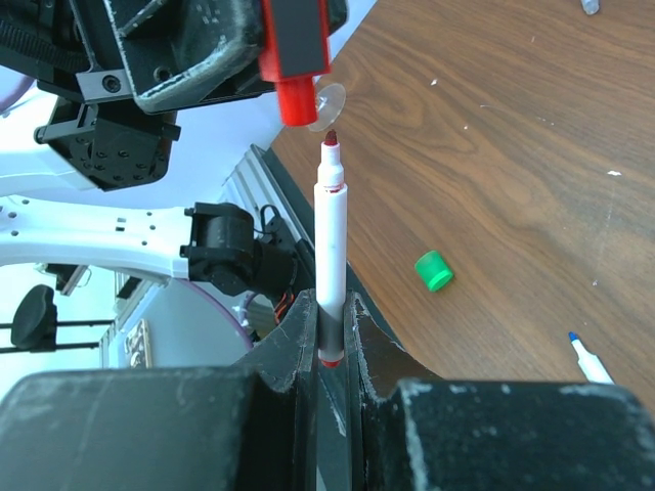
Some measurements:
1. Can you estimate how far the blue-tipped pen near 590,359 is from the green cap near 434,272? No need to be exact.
~14 cm
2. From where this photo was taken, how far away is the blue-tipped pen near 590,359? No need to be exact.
~28 cm
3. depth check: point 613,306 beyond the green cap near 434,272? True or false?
false
